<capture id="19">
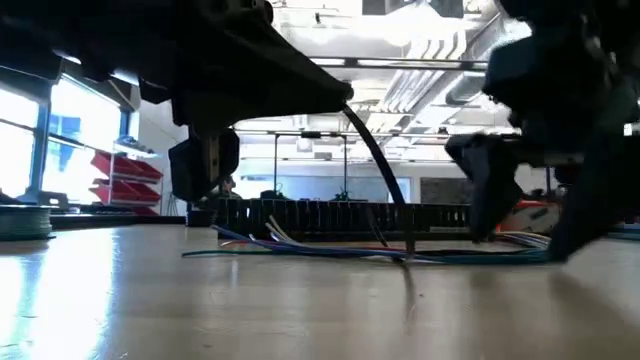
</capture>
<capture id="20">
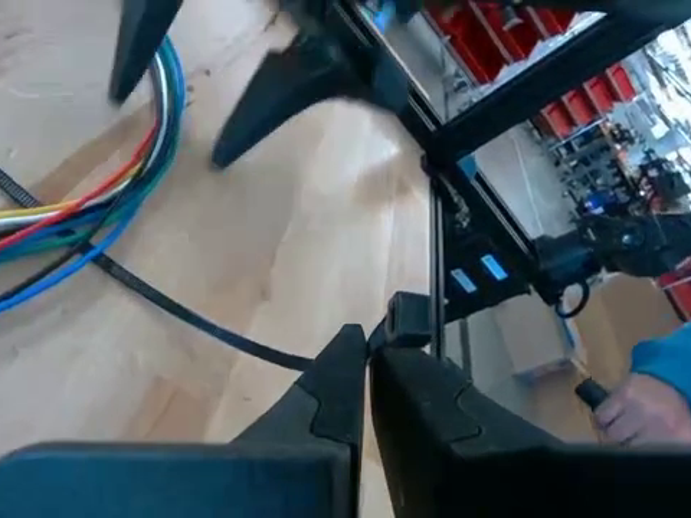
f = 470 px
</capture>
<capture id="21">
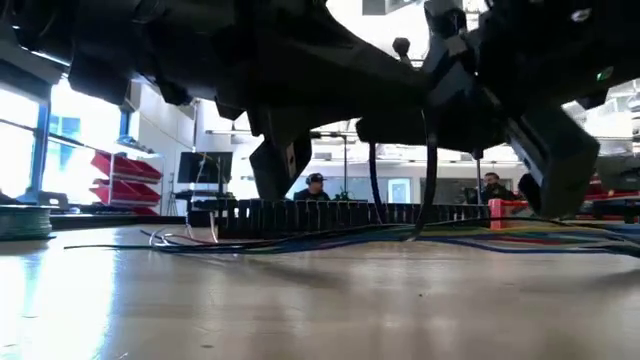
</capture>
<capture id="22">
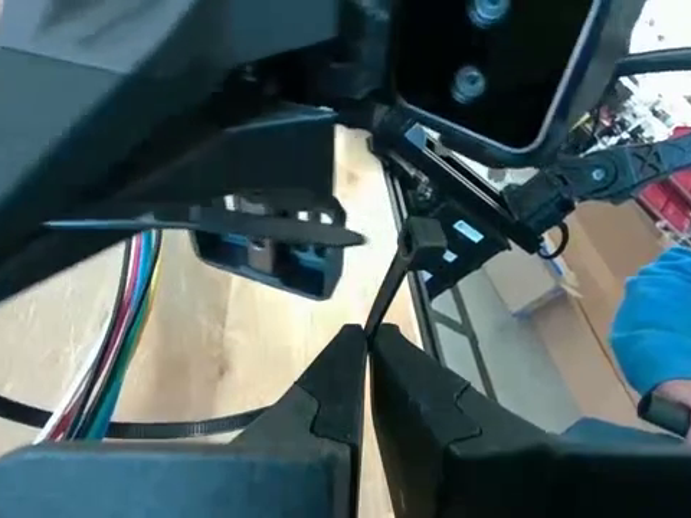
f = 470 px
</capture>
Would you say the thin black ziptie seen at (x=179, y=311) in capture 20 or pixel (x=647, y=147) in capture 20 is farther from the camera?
pixel (x=647, y=147) in capture 20
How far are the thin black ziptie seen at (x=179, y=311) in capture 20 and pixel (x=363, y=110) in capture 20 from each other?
32 cm
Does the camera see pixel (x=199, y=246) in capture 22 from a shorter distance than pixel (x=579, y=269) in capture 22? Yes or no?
yes
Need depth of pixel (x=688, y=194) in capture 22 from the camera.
359 cm
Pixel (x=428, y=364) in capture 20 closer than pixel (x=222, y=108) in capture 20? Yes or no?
yes
